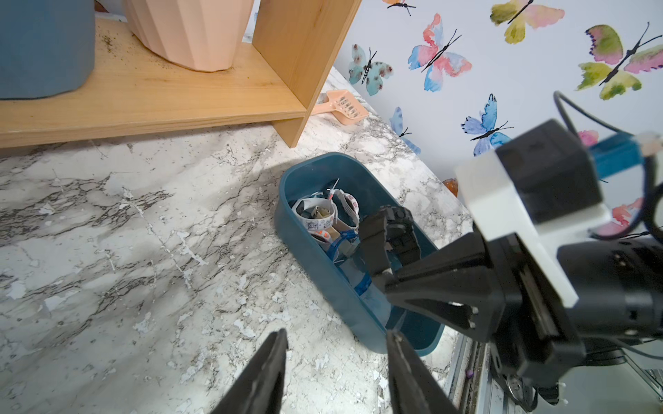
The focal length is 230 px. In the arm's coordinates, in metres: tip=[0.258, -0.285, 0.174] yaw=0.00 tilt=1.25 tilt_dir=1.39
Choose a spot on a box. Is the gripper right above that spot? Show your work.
Box: pixel (305, 233)
Where the gripper would land: (250, 391)
Offset right in the picture ≈ 0.012 m
Offset up in the picture ≈ 0.115 m
Picture right, in the arm's axes = (cos(yaw), sin(yaw)) = (cos(0.00), sin(0.00)) = (1.000, 0.000)
Picture up, in the arm's axes = (-sin(yaw), cos(yaw)) = (0.000, 1.000)
Move = offset right · picture right + offset up · picture up = 0.012 · (1.000, 0.000) + 0.115 · (0.000, 1.000) = (0.012, 0.115) m
Goal = tip + move = (0.258, -0.285) + (0.012, 0.115) = (0.270, -0.170) m
Length of the move = √(0.012² + 0.115²) = 0.116 m
Lined up (within 0.02 m)? 0.116 ≥ 0.02, so no
